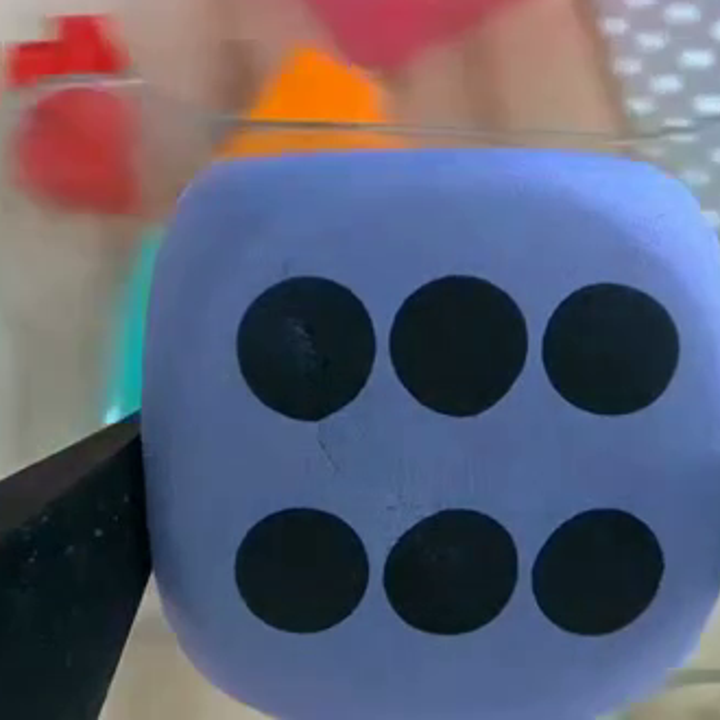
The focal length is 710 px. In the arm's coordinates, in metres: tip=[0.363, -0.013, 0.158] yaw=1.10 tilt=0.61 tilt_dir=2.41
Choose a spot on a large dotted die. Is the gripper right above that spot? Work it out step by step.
Large dotted die: at (446, 378)
Going straight down, the gripper lands at: (451, 445)
Gap right in the image ≈ -0.007 m
Gap up in the image ≈ 0.007 m
Image right, in the arm's axes = (cos(yaw), sin(yaw)) = (cos(1.10), sin(1.10)) = (0.454, 0.891)
Image up, in the arm's axes = (-sin(yaw), cos(yaw)) = (-0.891, 0.454)
Move = gap right · image right + gap up · image up = -0.007 · (0.454, 0.891) + 0.007 · (-0.891, 0.454) = (-0.009, -0.003) m
New position = tip + move = (0.363, -0.013) + (-0.009, -0.003) = (0.354, -0.016) m
Distance to move = √((-0.009)² + (-0.003)²) = 0.009 m
Lined up (within 0.02 m)? 0.009 < 0.02, so yes
